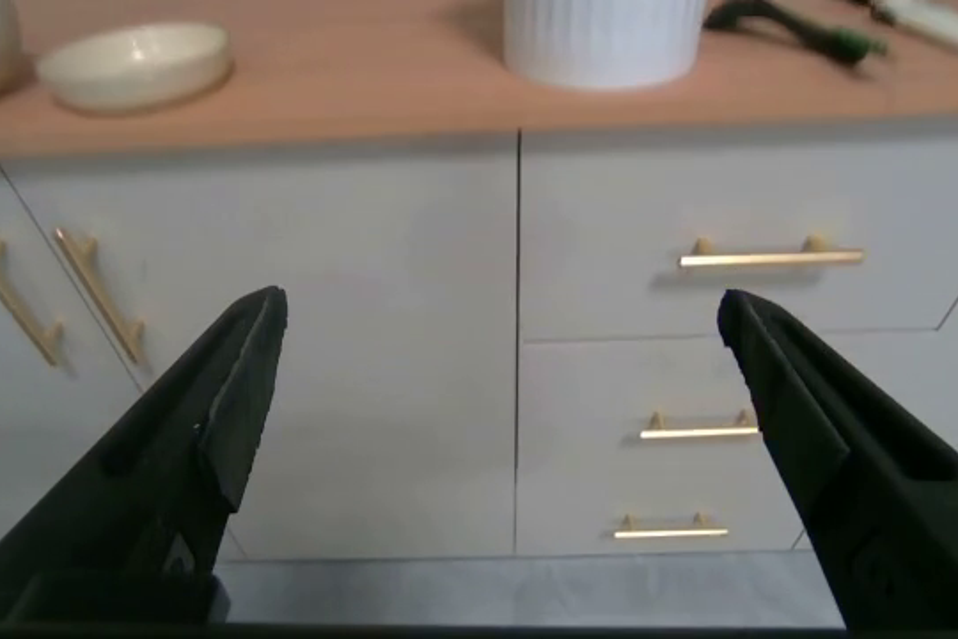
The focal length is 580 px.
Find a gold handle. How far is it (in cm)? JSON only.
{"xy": [78, 251], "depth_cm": 45.2}
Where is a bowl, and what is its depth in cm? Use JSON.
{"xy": [114, 86], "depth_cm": 37.7}
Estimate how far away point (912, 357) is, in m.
0.560
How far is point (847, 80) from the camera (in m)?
0.396
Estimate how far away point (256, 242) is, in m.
0.459
